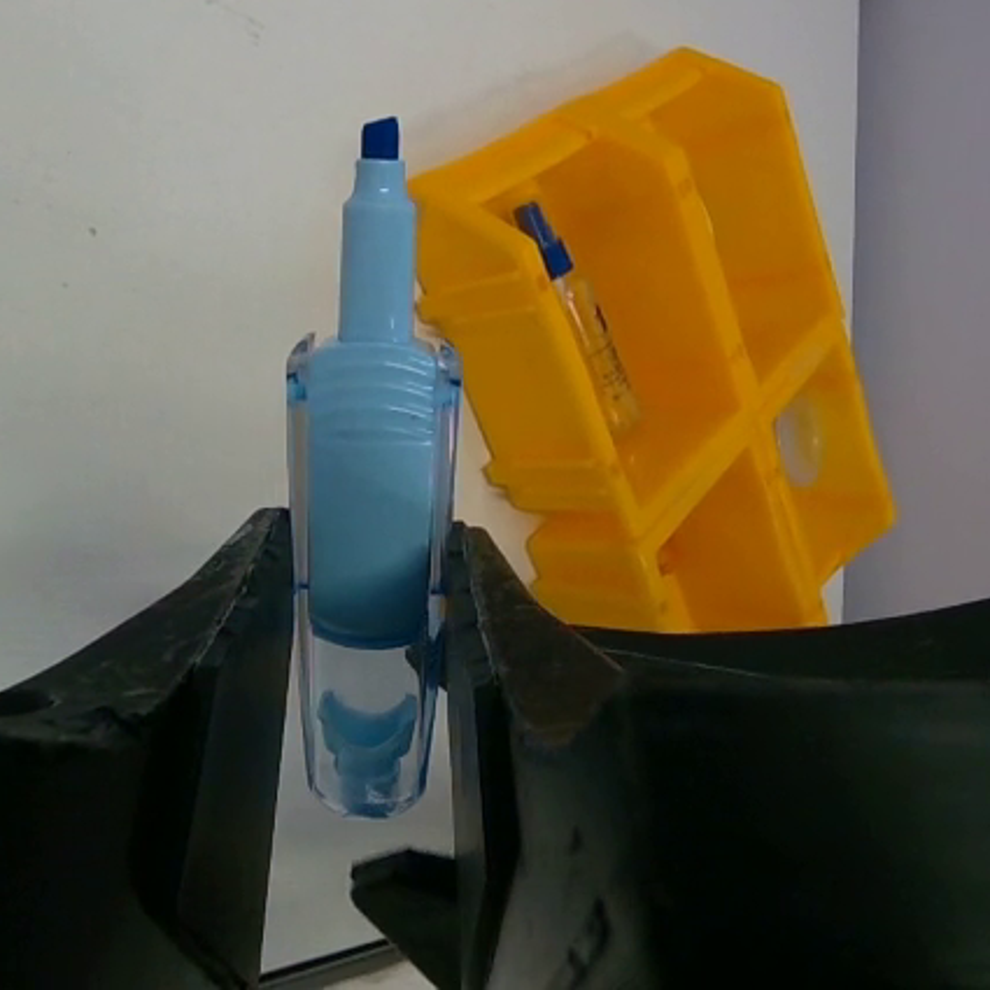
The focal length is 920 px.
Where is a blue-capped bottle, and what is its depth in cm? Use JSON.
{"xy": [373, 394], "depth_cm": 13.5}
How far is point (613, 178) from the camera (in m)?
0.443
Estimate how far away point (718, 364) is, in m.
0.456
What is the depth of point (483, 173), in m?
0.405
